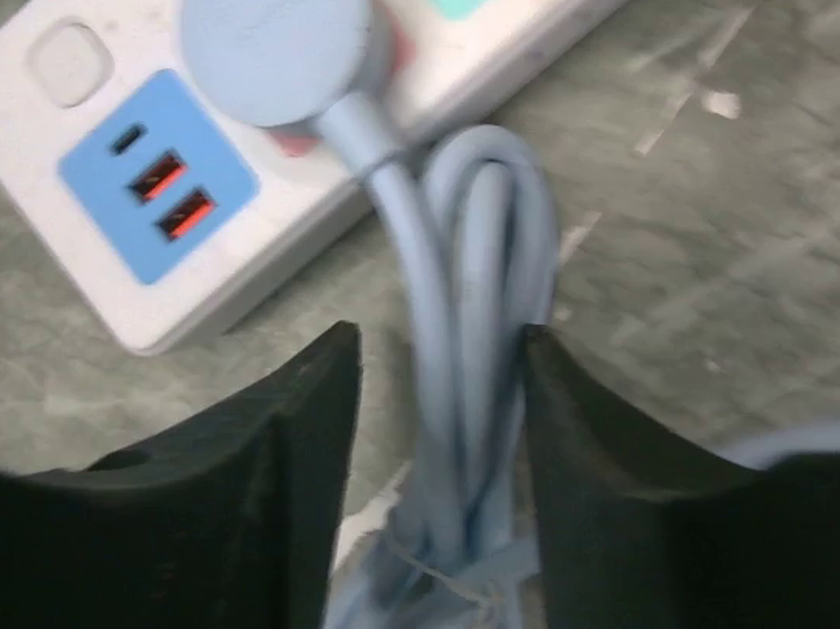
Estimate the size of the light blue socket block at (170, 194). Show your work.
Actual size ≈ 3.4 cm
Edge pixels: (109, 117), (205, 238)
Apparent size = √((205 - 109)² + (238 - 117)²) = 154 px
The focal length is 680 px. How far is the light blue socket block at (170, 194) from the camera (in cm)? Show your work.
Distance = focal length · actual size / apparent size = 680 · 3.4 / 154 = 15.0 cm
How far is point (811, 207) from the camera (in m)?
0.152
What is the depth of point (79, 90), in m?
0.143
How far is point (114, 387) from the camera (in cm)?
17.7
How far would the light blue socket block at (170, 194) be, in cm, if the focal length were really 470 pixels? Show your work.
Distance = focal length · actual size / apparent size = 470 · 3.4 / 154 = 10.4 cm
